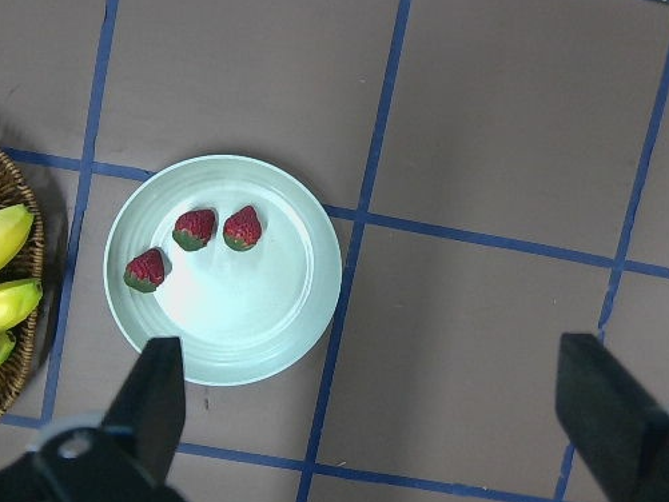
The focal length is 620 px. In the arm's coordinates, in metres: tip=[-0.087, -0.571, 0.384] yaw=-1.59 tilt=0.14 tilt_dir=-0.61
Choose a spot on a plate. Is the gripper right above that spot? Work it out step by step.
Plate: at (247, 313)
Spot straight below the gripper: (315, 204)
Error right in the picture ≈ -0.060 m
Error up in the picture ≈ -0.096 m
Picture right, in the arm's axes = (cos(yaw), sin(yaw)) = (cos(-1.59), sin(-1.59)) = (-0.019, -1.000)
Picture up, in the arm's axes = (-sin(yaw), cos(yaw)) = (1.000, -0.019)
Move = error right × picture right + error up × picture up = -0.060 × (-0.019, -1.000) + (-0.096) × (1.000, -0.019) = (-0.095, 0.062) m
Target = tip + move = (-0.087, -0.571) + (-0.095, 0.062) = (-0.182, -0.509) m
Length of the move = √((-0.095)² + 0.062²) = 0.113 m
Lined up (within 0.02 m)? 0.113 ≥ 0.02, so no
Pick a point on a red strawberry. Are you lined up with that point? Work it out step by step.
Red strawberry: at (241, 232)
Spot straight below the gripper: (315, 204)
Error right in the picture ≈ -0.062 m
Error up in the picture ≈ -0.021 m
Picture right, in the arm's axes = (cos(yaw), sin(yaw)) = (cos(-1.59), sin(-1.59)) = (-0.019, -1.000)
Picture up, in the arm's axes = (-sin(yaw), cos(yaw)) = (1.000, -0.019)
Move = error right × picture right + error up × picture up = -0.062 × (-0.019, -1.000) + (-0.021) × (1.000, -0.019) = (-0.020, 0.062) m
Target = tip + move = (-0.087, -0.571) + (-0.020, 0.062) = (-0.107, -0.509) m
Length of the move = √((-0.020)² + 0.062²) = 0.065 m
Lined up (within 0.02 m)? 0.065 ≥ 0.02, so no
